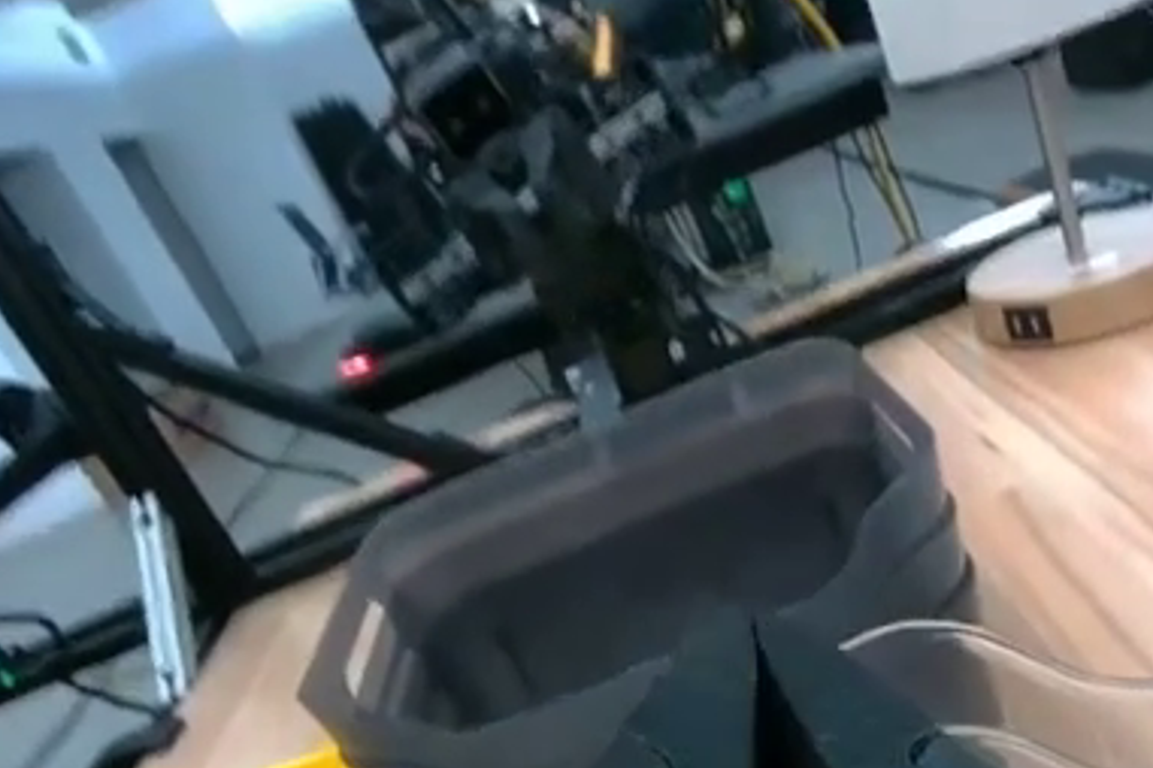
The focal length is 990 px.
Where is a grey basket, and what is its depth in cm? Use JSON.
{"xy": [752, 500], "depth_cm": 39.8}
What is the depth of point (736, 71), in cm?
130.4
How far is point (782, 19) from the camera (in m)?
1.311
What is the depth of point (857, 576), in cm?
26.5
